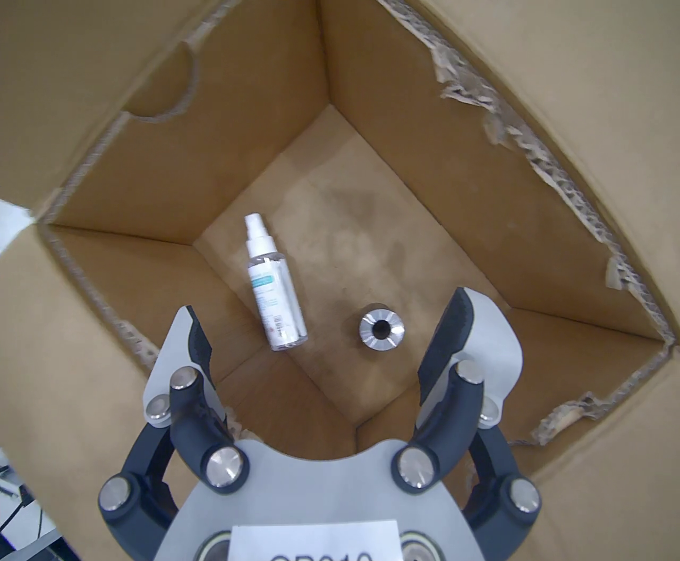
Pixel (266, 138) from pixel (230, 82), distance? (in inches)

About 2.9 inches, straight-line.

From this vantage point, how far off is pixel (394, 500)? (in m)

It's 0.057 metres away.

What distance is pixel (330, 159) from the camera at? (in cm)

It's about 27.4 centimetres away.

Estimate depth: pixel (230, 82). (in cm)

The depth is 16.5 centimetres.

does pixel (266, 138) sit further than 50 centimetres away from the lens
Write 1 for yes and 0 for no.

0

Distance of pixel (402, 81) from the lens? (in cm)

15.5 centimetres.

